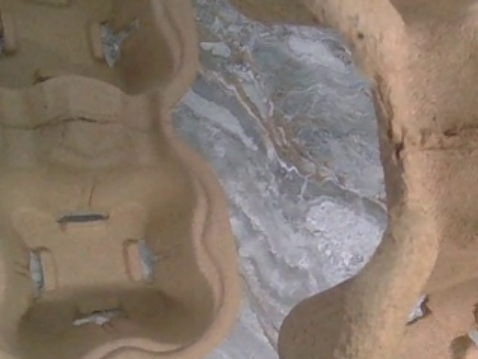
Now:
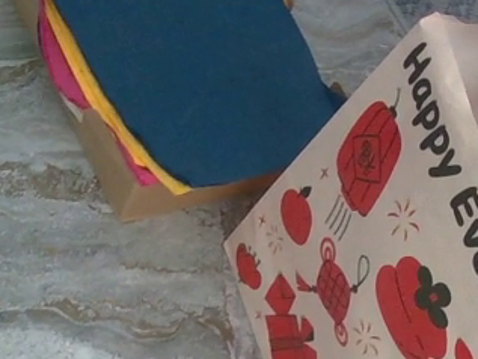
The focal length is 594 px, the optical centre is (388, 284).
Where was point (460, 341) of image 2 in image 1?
out of view
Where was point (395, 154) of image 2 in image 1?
out of view
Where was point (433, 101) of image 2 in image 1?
out of view
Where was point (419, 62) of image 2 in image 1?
out of view
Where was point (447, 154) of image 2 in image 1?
out of view
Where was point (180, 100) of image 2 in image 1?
out of view
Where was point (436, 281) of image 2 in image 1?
out of view
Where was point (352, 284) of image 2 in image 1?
out of view
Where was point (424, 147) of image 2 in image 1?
out of view
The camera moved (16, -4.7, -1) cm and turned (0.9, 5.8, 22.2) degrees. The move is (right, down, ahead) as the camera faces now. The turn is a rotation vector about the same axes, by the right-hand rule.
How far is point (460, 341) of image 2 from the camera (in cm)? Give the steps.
In image 1: out of view, so can't triangulate
Estimated depth ≈ 28.4 cm
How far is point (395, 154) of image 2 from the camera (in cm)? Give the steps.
In image 1: out of view, so can't triangulate
Estimated depth ≈ 29.6 cm
